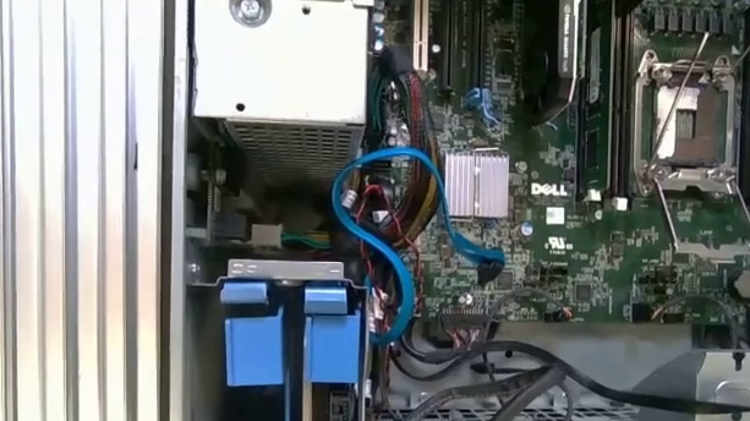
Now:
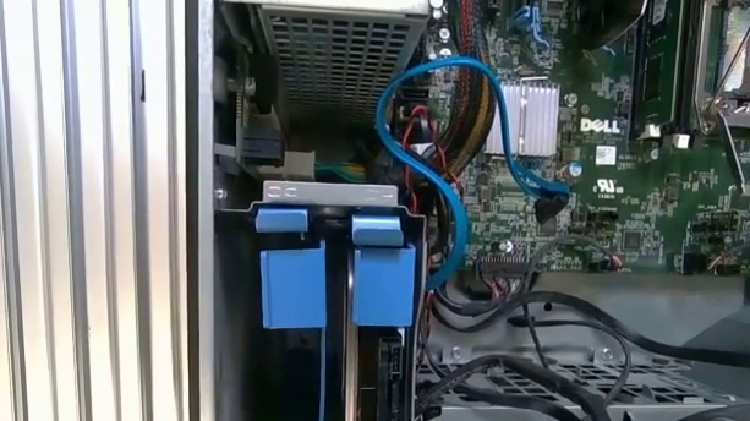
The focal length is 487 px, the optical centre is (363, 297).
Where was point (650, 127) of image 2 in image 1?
[591, 192]
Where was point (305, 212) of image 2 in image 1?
[264, 285]
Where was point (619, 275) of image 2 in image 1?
[573, 324]
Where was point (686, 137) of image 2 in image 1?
[625, 200]
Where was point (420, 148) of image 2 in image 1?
[380, 215]
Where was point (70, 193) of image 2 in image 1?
[66, 254]
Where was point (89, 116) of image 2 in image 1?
[86, 185]
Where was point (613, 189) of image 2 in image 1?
[563, 245]
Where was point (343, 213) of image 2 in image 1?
[299, 284]
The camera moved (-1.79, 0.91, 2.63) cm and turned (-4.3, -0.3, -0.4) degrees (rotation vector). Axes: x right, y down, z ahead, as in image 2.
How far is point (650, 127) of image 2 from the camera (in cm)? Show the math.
Same point in image 1: (591, 192)
Lens distortion: small
Corrected for the turn = (591, 192) rotated by (4.3, 0.3, 0.4) degrees = (599, 154)
Shift in x = 599 - 650 = -51 px
Pixels from centre = 599 - 363 = 236 px
Depth = (focal length * move right - pixels from centre * move ahead) / shift = (487 * (-1.79) - 236 * 2.63) / (-51) = (-871.73 - 620.68) / (-51) = -1492.41 / (-51) = 29.3 cm
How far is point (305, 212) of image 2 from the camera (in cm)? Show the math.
Same point in image 1: (264, 285)
Lens distortion: small
Corrected for the turn = (264, 285) rotated by (4.3, 0.3, 0.4) degrees = (266, 248)
Shift in x = 266 - 305 = -39 px
Pixels from centre = 266 - 363 = -97 px
Depth = (focal length * move right - pixels from centre * move ahead) / shift = (487 * (-1.79) - (-97) * 2.63) / (-39) = (-871.73 - (-255.11)) / (-39) = -616.62 / (-39) = 15.8 cm
